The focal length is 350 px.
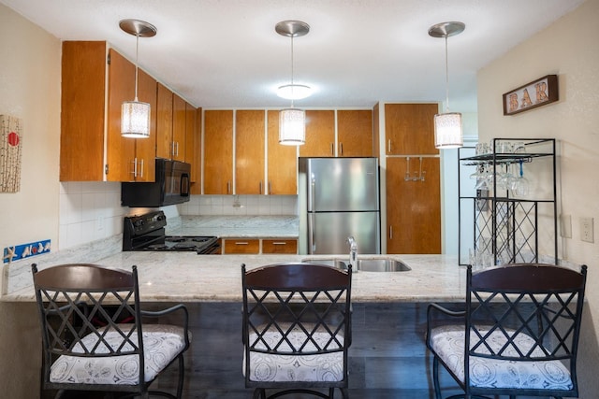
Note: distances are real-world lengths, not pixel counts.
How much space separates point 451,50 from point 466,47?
0.10m

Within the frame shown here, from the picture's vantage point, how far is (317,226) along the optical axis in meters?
3.50

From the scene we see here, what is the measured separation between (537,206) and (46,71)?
2.92m

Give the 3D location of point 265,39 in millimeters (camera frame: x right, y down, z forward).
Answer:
(-210, -984, 2172)

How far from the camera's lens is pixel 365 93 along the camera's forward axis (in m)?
3.41

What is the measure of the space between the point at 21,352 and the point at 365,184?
2869 mm

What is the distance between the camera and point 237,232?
4000 millimetres

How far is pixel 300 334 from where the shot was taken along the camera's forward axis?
1526mm

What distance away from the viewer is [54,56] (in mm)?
2080

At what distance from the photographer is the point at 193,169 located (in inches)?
153

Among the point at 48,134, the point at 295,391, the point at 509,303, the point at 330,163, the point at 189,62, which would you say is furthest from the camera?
the point at 330,163

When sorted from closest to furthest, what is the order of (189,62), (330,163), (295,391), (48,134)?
(295,391) < (48,134) < (189,62) < (330,163)

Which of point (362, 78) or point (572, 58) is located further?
point (362, 78)

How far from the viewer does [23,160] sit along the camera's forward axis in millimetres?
1829

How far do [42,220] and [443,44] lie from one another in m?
2.61

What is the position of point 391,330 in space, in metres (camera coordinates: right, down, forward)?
(0.48, 0.68, 1.83)

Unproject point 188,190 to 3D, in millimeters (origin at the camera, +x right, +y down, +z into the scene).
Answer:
(-1103, -93, 3516)

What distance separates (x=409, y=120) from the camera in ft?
12.1

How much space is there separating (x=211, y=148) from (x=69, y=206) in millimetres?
1944

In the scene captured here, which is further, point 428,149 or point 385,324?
point 428,149

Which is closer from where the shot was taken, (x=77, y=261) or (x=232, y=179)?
(x=77, y=261)

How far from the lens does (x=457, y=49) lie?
7.61ft

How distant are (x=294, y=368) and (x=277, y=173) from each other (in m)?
2.79
